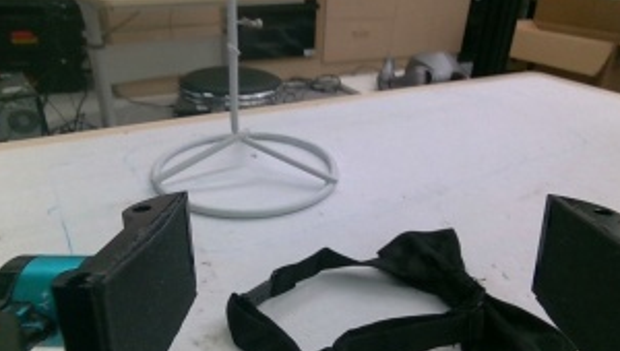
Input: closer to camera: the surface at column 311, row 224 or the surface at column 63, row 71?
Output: The surface at column 311, row 224.
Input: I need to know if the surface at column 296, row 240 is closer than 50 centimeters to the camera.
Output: Yes.
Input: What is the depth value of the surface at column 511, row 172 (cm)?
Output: 36.6 centimeters.
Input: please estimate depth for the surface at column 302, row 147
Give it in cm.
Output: 38.8 centimeters.
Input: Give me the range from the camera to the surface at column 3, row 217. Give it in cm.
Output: 27.3 centimeters.
